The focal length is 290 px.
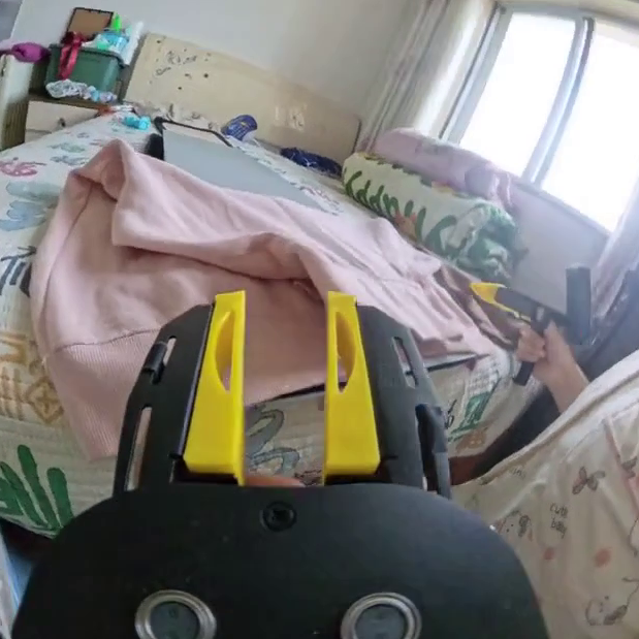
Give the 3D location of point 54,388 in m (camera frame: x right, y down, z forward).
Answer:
(-0.177, 0.053, 0.142)

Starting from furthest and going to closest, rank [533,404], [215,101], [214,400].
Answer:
[215,101] → [533,404] → [214,400]

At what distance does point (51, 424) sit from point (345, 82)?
2.962 m

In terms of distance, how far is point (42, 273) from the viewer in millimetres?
172

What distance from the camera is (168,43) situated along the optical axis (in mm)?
1309

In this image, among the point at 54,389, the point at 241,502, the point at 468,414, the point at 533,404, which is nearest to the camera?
the point at 241,502

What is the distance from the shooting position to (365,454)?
67mm

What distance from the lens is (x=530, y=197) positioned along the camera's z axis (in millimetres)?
1334

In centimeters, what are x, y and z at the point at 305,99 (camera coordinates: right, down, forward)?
(-8.2, -189.2, 206.1)

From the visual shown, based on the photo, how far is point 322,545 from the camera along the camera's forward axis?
0.047 metres

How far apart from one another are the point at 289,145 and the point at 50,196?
2357 millimetres

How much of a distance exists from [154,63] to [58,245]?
231.7 cm

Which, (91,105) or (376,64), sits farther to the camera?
(376,64)

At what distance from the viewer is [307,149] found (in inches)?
91.06

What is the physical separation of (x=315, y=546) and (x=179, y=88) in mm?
2521

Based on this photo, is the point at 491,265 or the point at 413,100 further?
the point at 413,100

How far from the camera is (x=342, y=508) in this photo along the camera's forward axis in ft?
0.171

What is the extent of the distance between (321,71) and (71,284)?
108.21 inches

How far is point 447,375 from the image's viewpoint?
411 millimetres

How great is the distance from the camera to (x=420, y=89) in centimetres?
172.3

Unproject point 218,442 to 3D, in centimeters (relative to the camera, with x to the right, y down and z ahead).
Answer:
(-2.4, 3.1, 6.6)

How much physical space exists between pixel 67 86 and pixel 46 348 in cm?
207.6

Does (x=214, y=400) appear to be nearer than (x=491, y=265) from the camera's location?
Yes
